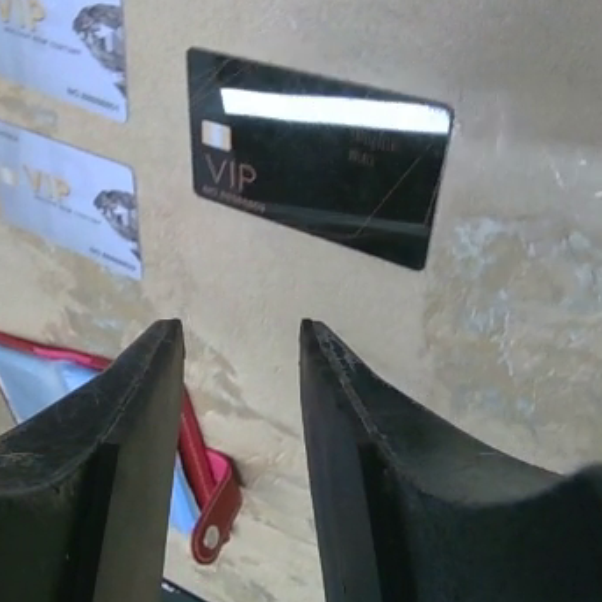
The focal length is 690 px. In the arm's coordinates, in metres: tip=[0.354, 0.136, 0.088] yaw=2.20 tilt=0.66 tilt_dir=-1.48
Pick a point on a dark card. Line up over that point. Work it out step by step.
Dark card: at (329, 158)
Where the gripper would land: (381, 203)
Offset right in the image: about -0.018 m
Offset up in the image: about 0.009 m
Image right, in the arm's axes = (cos(yaw), sin(yaw)) = (cos(2.20), sin(2.20)) = (-0.589, 0.808)
Image up, in the arm's axes = (-sin(yaw), cos(yaw)) = (-0.808, -0.589)
Move = offset right * image right + offset up * image up = -0.018 * (-0.589, 0.808) + 0.009 * (-0.808, -0.589) = (0.003, -0.020) m
Goal = tip + move = (0.354, 0.136) + (0.003, -0.020) = (0.357, 0.116) m
Distance to move = sqrt(0.003^2 + (-0.020)^2) = 0.02022 m
Lined up before the move (within 0.02 m)? 0.02022 >= 0.02, so no
